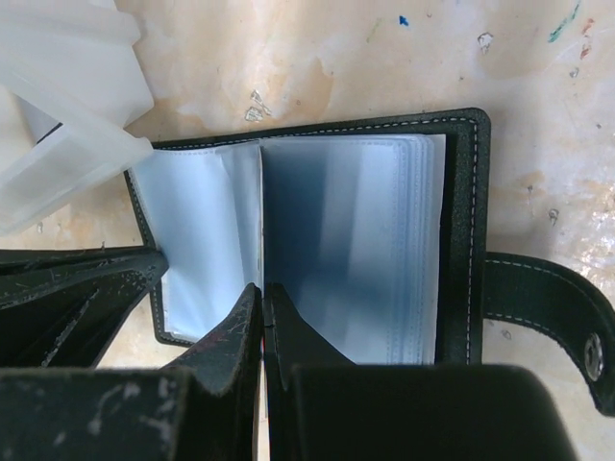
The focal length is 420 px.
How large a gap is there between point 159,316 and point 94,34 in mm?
135

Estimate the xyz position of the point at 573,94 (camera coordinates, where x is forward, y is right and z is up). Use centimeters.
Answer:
(12.2, 7.5, 3.8)

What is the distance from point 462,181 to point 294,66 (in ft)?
0.239

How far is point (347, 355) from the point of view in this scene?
16.0cm

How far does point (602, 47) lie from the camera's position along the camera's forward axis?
0.383 ft

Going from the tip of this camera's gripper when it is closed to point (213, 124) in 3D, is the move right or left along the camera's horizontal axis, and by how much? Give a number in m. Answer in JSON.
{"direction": "left", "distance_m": 0.025}

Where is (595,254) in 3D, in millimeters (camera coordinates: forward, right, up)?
(129, 85, -7)

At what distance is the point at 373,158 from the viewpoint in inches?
5.53

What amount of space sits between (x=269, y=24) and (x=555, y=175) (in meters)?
0.110

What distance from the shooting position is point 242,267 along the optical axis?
0.588ft

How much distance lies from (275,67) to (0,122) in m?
0.168

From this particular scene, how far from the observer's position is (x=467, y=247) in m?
0.135

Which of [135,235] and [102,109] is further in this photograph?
[135,235]

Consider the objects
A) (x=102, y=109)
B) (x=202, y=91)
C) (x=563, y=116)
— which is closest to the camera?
(x=563, y=116)

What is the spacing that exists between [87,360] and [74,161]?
85 mm

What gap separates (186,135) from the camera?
0.181 m

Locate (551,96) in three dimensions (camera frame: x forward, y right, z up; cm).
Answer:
(12.4, 7.0, 3.9)

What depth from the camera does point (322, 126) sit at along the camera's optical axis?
0.153 meters

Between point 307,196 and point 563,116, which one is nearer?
point 563,116

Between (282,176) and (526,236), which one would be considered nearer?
(526,236)

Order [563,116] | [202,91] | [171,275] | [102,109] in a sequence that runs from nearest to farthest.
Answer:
[563,116], [102,109], [202,91], [171,275]

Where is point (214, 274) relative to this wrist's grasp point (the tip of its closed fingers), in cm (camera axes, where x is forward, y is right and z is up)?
(3.8, -2.8, 0.2)

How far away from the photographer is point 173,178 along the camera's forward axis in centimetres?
18.4

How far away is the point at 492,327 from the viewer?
0.146 metres

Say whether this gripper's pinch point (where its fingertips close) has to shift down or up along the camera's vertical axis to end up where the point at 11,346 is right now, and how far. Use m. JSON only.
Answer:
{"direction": "down", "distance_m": 0.020}

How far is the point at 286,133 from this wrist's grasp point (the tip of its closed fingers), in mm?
61

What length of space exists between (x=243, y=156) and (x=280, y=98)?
0.085ft
